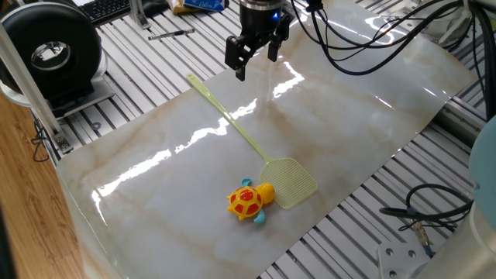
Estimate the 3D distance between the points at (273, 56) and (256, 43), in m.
0.100
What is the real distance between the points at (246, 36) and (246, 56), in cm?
4.4
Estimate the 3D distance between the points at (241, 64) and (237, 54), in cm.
3.1
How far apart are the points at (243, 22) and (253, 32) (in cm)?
2.5
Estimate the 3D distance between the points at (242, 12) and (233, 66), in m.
0.098
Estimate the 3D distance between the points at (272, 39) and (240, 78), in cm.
9.8
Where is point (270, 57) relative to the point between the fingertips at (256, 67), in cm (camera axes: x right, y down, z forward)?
2.8, -2.5, 1.8
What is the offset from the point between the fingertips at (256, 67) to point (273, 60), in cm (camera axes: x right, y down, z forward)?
3.6, -1.9, 1.2
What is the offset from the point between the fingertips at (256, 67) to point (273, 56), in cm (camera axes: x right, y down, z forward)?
3.4, -2.5, 0.9
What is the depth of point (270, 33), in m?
0.672
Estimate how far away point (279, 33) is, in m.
0.732
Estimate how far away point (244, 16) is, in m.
0.625
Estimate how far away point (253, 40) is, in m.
0.662
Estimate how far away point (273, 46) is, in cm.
73.7
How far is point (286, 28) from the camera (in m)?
0.708
